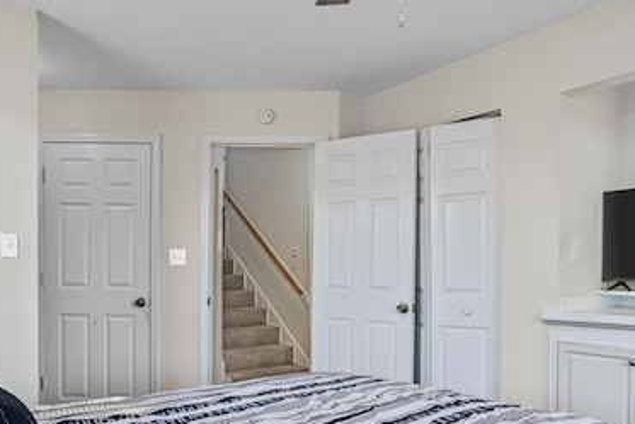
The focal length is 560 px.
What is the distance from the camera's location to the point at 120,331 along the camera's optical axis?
4113 millimetres

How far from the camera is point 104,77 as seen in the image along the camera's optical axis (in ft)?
13.2

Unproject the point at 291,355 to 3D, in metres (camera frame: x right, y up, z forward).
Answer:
(-0.24, -1.41, 5.37)

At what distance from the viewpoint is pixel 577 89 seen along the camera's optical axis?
9.55 feet

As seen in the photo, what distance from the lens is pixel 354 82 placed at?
4030mm

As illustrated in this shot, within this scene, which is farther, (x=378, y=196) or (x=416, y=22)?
(x=378, y=196)

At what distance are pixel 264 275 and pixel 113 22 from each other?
3180mm

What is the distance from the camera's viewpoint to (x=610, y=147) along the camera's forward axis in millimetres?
3236

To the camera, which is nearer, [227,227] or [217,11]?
[217,11]

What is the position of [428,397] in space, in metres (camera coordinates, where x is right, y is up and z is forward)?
(0.38, -0.63, 1.82)

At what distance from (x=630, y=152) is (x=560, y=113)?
662 mm

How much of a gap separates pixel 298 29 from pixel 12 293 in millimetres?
2005

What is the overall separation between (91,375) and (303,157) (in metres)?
2.83

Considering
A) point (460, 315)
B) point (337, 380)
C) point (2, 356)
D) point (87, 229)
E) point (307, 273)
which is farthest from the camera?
point (307, 273)

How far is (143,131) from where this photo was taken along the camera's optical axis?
14.0 ft

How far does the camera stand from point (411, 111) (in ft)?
13.0

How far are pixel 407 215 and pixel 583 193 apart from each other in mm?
1059

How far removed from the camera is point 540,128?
120 inches

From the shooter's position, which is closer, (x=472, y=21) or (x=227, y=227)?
(x=472, y=21)

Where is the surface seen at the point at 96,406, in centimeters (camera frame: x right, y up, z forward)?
(-71, -63, 180)

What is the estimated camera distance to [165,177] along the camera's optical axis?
4.21m

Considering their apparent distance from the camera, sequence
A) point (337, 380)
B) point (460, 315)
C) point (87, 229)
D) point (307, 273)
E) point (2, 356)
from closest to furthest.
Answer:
point (337, 380) < point (2, 356) < point (460, 315) < point (87, 229) < point (307, 273)

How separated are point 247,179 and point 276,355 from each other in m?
2.01
